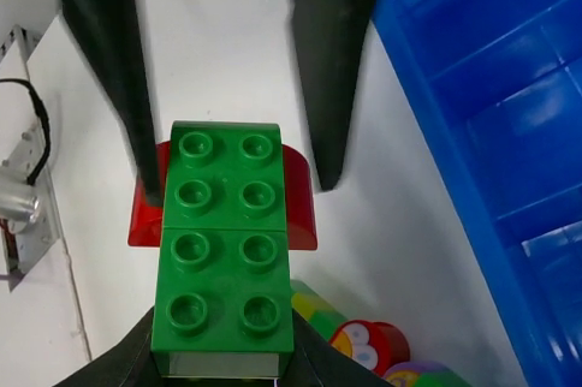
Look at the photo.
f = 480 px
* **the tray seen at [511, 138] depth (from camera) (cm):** 26.6
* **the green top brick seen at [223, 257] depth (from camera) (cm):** 11.5
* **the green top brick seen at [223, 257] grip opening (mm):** 31
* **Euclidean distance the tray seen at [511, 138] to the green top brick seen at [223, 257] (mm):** 230
